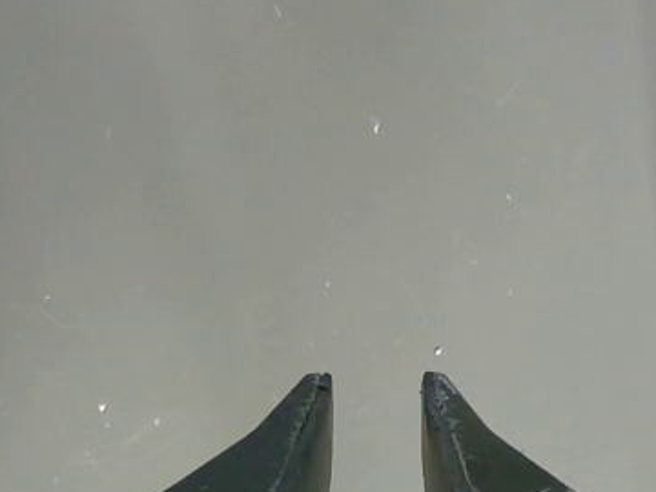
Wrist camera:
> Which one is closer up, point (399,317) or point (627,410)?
Point (399,317).
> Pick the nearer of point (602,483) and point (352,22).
Point (352,22).
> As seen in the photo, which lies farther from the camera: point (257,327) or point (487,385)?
Point (487,385).
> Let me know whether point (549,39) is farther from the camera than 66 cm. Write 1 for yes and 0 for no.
0
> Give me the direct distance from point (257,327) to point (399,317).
6.6 cm.
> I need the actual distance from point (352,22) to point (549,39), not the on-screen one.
10.4 cm.
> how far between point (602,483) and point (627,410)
4.3 cm.
